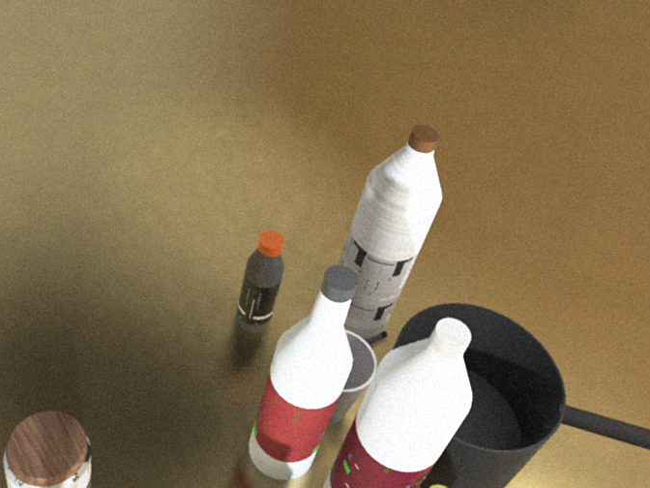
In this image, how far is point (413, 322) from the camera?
2.977 ft

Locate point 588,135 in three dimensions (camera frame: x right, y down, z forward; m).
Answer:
(0.505, -0.209, 1.476)

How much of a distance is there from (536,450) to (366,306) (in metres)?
0.262

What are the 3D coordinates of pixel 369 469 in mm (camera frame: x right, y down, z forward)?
(43, 214, 725)

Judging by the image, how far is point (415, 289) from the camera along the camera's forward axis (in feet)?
3.582

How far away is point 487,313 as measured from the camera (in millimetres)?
935

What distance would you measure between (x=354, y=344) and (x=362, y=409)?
0.181 m

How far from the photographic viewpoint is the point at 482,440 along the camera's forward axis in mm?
935

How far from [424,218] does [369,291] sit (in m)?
0.132

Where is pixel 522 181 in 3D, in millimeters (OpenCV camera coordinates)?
(342, -108, 1328)

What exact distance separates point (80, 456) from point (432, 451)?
13.00 inches

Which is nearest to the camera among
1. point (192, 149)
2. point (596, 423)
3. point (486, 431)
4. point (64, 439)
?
point (64, 439)

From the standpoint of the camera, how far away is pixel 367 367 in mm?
884

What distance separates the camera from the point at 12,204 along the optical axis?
1037 mm

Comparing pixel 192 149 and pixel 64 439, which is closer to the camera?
pixel 64 439

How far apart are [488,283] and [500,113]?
18.09 inches

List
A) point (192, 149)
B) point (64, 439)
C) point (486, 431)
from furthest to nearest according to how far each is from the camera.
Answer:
point (192, 149) > point (486, 431) > point (64, 439)

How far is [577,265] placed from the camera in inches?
47.42

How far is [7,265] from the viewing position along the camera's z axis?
3.161 ft

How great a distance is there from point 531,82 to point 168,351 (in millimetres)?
1002

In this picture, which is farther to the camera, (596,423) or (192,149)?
(192,149)

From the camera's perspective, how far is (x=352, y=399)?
0.858 meters
